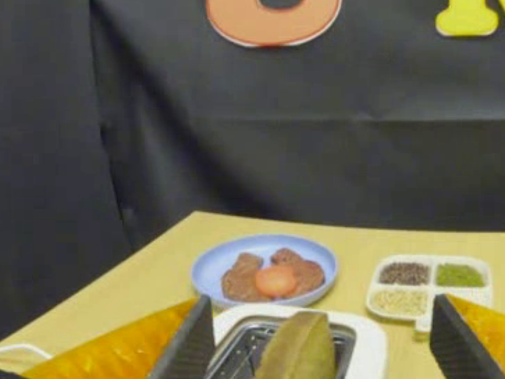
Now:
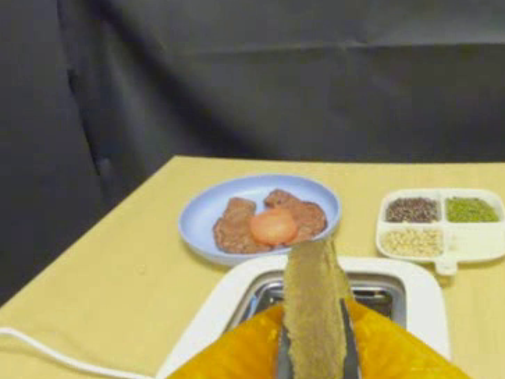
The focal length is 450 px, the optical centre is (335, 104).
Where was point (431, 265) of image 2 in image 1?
[412, 322]
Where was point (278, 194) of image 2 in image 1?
[284, 252]
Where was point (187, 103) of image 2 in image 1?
[209, 165]
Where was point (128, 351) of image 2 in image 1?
hidden
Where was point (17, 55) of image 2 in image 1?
[53, 105]
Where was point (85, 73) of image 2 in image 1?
[116, 126]
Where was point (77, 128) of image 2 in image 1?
[105, 177]
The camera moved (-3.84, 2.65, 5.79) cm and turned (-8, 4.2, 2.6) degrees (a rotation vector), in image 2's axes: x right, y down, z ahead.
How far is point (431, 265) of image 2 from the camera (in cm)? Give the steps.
In image 1: (412, 322)
Lens distortion: too large to triangulate
Depth ≈ 47.1 cm
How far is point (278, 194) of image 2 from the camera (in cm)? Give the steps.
In image 1: (284, 252)
Lens distortion: too large to triangulate
Depth ≈ 62.2 cm
